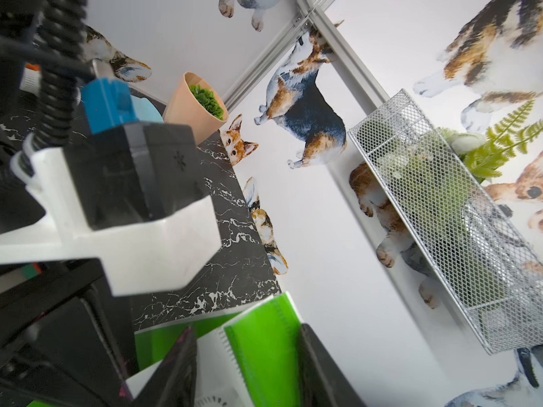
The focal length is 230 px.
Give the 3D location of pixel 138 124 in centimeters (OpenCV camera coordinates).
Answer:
(-3.4, -1.9, 5.5)

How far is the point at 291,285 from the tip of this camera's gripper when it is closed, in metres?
0.548

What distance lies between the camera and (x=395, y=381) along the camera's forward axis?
0.494 m

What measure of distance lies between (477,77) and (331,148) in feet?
0.943

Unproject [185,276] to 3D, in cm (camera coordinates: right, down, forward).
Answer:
(-2.5, 2.0, 6.4)

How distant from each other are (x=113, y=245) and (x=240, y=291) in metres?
0.438

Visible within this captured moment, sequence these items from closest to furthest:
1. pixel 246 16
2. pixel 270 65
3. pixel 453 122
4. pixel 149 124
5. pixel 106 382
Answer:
pixel 149 124
pixel 106 382
pixel 453 122
pixel 246 16
pixel 270 65

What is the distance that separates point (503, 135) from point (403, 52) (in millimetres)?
292

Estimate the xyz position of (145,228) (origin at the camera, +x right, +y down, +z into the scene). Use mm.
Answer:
(-34, 6, 57)

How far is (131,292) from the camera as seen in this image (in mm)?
61

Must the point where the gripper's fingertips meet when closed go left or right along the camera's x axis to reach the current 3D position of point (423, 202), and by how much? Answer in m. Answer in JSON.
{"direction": "right", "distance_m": 0.254}

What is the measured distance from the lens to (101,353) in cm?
9.4

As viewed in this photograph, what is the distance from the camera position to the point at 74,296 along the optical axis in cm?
9.4

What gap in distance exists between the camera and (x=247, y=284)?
497 millimetres

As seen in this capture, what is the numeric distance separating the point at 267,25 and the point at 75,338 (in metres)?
0.750

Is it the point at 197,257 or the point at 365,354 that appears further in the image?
the point at 365,354

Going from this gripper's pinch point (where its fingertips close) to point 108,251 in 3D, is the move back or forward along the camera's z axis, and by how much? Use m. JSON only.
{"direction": "back", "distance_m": 0.036}

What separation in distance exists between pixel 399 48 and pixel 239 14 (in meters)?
0.389

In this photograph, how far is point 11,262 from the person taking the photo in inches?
2.58

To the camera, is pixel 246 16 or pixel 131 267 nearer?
pixel 131 267

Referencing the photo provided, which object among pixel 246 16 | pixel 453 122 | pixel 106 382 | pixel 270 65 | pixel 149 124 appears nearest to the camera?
pixel 149 124

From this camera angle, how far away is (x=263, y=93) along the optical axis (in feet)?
2.378

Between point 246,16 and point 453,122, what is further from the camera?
point 246,16

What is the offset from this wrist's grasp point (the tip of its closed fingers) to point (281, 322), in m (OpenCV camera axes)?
(0.013, -0.009, -0.006)

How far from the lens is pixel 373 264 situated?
53.3cm

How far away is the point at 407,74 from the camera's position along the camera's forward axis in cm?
54.0
